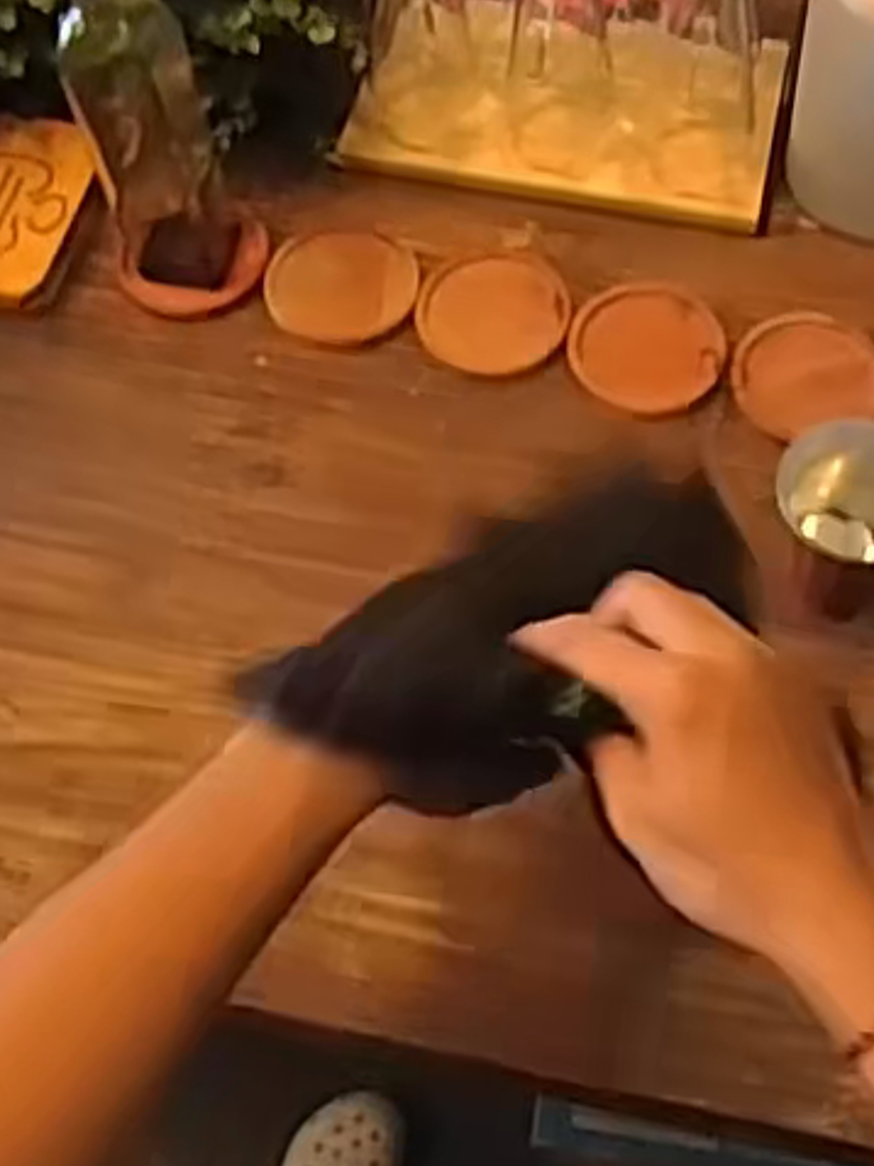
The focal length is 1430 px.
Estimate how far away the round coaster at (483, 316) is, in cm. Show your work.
Endpoints: (413, 316), (572, 315)
True span ≈ 10.3 cm
Span in pixels = √((572 - 413)² + (316 - 315)²) = 159 px
Depth = focal length × true span / span in pixels = 1430 × 10.3 / 159 = 92.6 cm
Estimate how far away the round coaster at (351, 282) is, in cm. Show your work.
Endpoints: (261, 289), (420, 289)
True span ≈ 10.4 cm
Span in pixels = 420 - 261 = 159 px
Depth = focal length × true span / span in pixels = 1430 × 10.4 / 159 = 93.5 cm
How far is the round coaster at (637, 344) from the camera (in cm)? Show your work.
Endpoints: (565, 352), (728, 352)
True span ≈ 10.4 cm
Span in pixels = 728 - 565 = 163 px
Depth = focal length × true span / span in pixels = 1430 × 10.4 / 163 = 91.2 cm
